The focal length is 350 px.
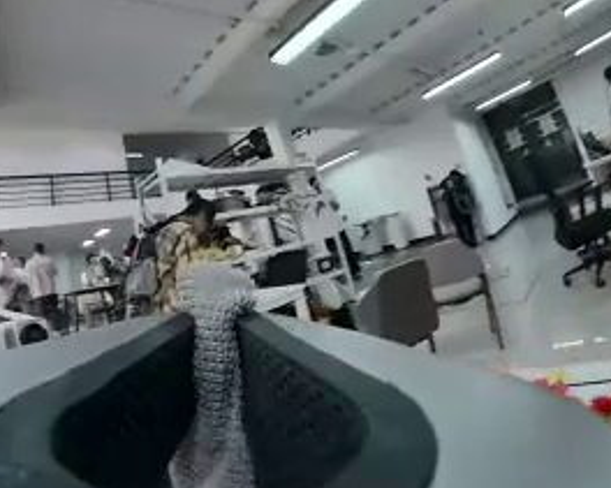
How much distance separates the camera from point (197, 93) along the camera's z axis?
3.262 meters

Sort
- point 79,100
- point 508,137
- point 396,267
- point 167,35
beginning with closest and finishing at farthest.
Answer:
1. point 396,267
2. point 167,35
3. point 79,100
4. point 508,137

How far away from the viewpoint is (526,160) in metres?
4.873

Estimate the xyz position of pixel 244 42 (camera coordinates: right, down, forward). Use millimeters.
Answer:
(-474, -1709, 2620)

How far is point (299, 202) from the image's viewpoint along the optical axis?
3.946 m

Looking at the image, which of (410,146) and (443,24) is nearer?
(443,24)

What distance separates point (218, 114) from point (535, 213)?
4.849 metres

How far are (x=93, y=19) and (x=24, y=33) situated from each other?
1.861ft

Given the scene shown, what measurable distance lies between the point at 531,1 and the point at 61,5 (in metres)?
5.288

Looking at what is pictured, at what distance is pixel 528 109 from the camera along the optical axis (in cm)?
465.1

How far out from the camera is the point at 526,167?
490.4cm

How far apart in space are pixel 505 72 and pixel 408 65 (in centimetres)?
169.7

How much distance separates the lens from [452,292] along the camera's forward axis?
94.48 inches

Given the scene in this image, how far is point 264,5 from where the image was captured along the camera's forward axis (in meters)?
2.327

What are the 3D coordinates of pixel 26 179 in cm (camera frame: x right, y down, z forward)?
(-395.5, -72.6, 394.9)

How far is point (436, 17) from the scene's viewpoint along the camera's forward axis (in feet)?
10.953

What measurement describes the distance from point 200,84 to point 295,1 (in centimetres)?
142.9

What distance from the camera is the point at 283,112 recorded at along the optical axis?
4439mm

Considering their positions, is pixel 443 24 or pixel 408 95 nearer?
pixel 443 24

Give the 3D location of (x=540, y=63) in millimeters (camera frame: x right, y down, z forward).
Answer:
(3626, -2373, 4458)

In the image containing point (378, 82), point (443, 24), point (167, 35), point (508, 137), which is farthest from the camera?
point (508, 137)

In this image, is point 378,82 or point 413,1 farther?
point 378,82

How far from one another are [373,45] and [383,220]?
2.218m
